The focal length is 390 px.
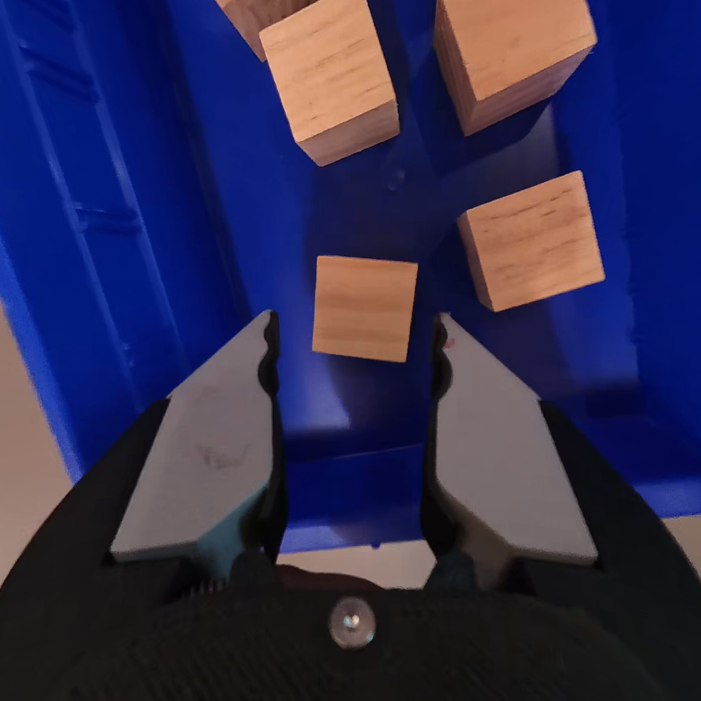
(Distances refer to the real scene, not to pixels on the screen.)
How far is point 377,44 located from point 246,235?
0.320 feet

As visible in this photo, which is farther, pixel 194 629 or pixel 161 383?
pixel 161 383

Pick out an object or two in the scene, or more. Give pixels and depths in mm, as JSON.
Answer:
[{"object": "blue bin", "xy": [93, 197], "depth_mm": 133}]

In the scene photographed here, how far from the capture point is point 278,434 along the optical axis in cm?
8.2

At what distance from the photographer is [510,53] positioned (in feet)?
0.41

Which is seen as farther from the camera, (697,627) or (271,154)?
(271,154)

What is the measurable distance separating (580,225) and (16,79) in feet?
0.60

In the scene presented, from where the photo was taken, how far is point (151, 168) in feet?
0.52

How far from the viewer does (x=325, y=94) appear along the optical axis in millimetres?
138

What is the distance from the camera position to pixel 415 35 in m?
0.16

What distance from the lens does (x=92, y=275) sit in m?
0.13

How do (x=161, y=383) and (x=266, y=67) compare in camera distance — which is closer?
(x=161, y=383)

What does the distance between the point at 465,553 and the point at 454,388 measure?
3.8cm

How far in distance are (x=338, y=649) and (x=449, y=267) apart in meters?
0.16

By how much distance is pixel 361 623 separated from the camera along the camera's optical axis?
52 millimetres

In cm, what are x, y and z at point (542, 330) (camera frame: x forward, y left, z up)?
(18.0, -9.0, 1.0)

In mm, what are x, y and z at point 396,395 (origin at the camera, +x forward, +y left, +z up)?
(198, -23, -22)

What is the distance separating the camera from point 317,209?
0.606ft
